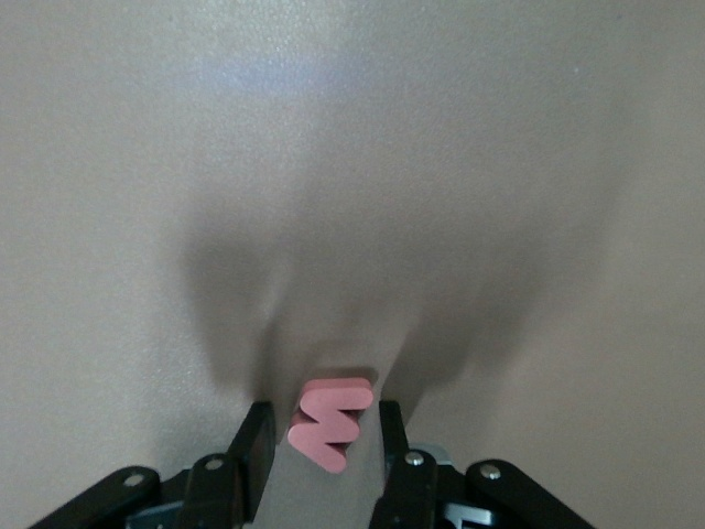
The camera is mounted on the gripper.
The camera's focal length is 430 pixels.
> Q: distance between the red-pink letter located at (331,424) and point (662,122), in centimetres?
15 centimetres
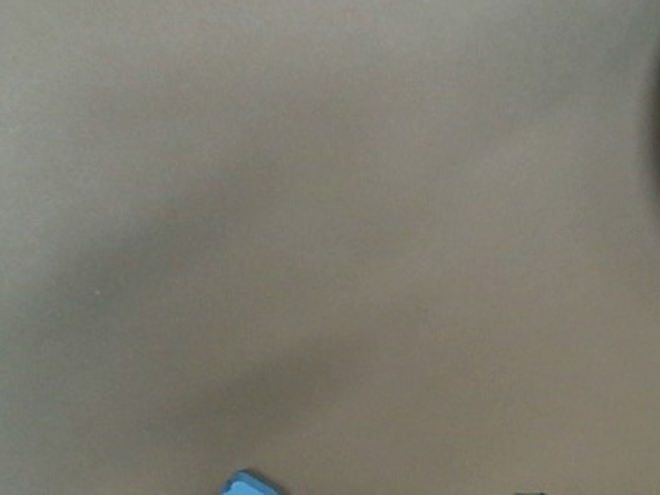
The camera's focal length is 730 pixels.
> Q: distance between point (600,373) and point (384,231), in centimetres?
13 centimetres
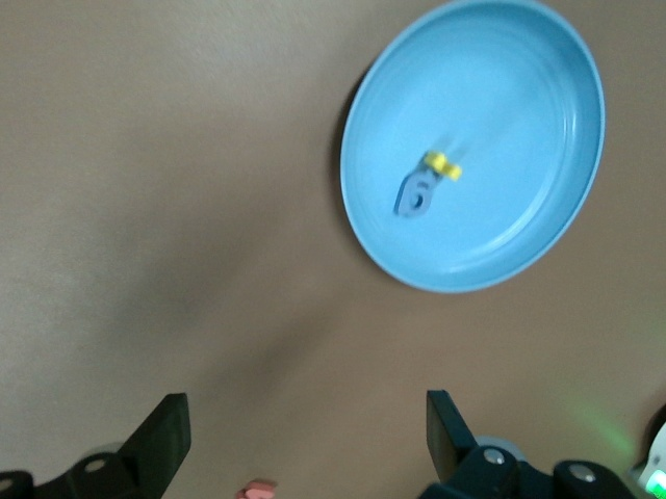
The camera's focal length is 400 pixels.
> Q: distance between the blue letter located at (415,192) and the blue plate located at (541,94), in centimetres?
11 centimetres
